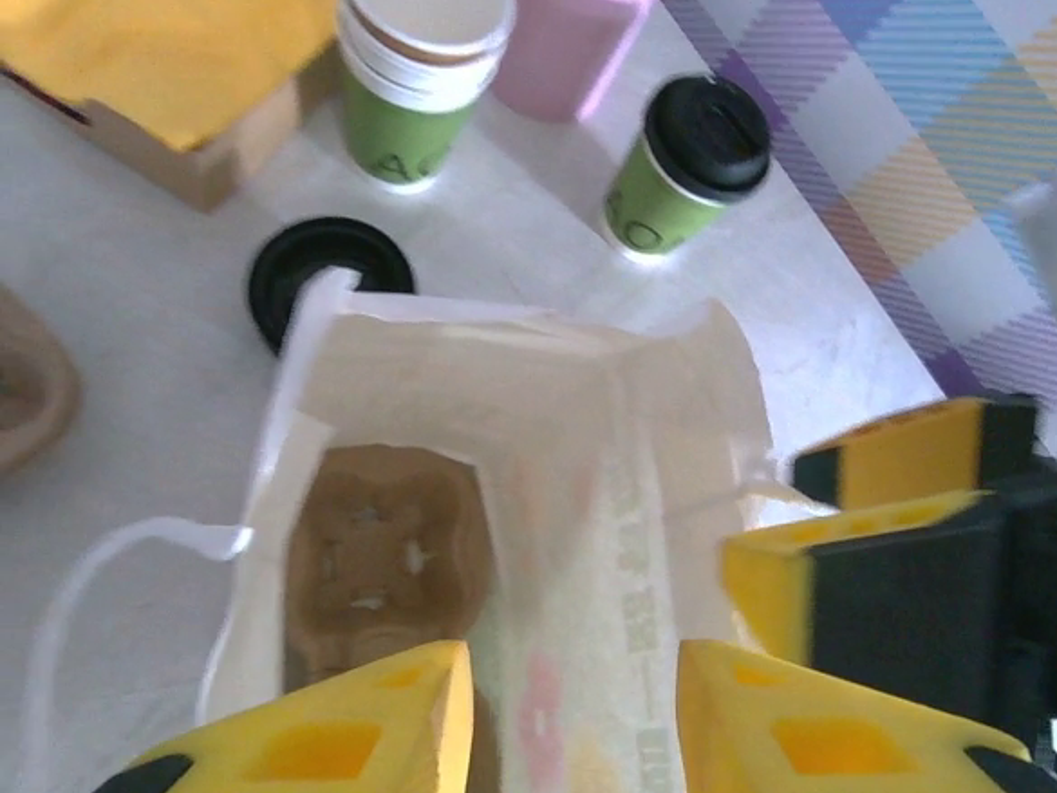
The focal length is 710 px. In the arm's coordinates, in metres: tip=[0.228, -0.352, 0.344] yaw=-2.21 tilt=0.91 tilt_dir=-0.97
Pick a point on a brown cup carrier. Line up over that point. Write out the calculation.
Brown cup carrier: at (38, 376)
Where the gripper would land: (338, 694)
Error right in the picture ≈ -0.152 m
Error up in the picture ≈ 0.135 m
Picture right, in the arm's axes = (cos(yaw), sin(yaw)) = (cos(-2.21), sin(-2.21)) = (-0.597, -0.803)
Picture up, in the arm's axes = (-sin(yaw), cos(yaw)) = (0.803, -0.597)
Move = error right · picture right + error up · picture up = -0.152 · (-0.597, -0.803) + 0.135 · (0.803, -0.597) = (0.199, 0.041) m
New position = tip + move = (0.228, -0.352) + (0.199, 0.041) = (0.427, -0.311) m
Length of the move = √(0.199² + 0.041²) = 0.203 m
Lined up before the move (within 0.02 m)? 0.203 ≥ 0.02, so no
